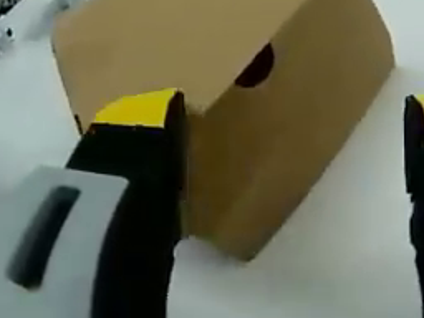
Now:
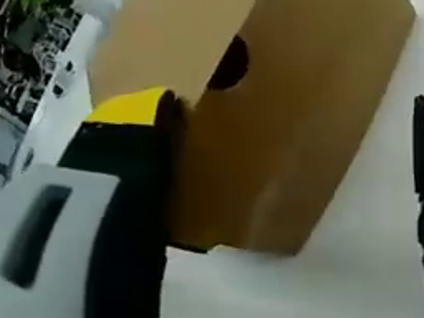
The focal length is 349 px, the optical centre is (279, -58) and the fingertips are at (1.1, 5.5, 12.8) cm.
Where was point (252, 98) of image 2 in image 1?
[248, 112]
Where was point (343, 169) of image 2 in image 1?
[309, 187]
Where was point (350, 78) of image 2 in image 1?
[332, 105]
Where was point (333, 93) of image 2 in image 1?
[322, 114]
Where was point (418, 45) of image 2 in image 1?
[392, 91]
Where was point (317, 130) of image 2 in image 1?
[295, 146]
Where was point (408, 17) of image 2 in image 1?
[389, 65]
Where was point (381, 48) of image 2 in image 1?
[365, 86]
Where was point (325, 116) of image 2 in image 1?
[310, 133]
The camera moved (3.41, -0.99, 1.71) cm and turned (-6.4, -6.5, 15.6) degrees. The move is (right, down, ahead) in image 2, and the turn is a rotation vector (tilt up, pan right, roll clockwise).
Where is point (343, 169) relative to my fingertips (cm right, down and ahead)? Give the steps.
In image 1: (309, 187)
Lens distortion: too large to triangulate
Depth by eye: about 14.1 cm
Right of the camera: about 3.1 cm
Down from the camera: about 11.1 cm
From the fingertips = (right, down, depth) - fingertips = (3.1, 11.1, 14.1) - (1.1, 5.5, 12.8) = (2.0, 5.6, 1.3) cm
If I closed now, would that point be between the fingertips? no
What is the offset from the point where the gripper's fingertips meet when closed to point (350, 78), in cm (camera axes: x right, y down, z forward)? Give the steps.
In image 1: (332, 105)
Lens distortion: too large to triangulate
Depth by eye: about 14.7 cm
Right of the camera: about 3.2 cm
Down from the camera: about 6.2 cm
From the fingertips = (right, down, depth) - fingertips = (3.2, 6.2, 14.7) - (1.1, 5.5, 12.8) = (2.1, 0.7, 1.9) cm
If I closed now, would that point be between the fingertips? no
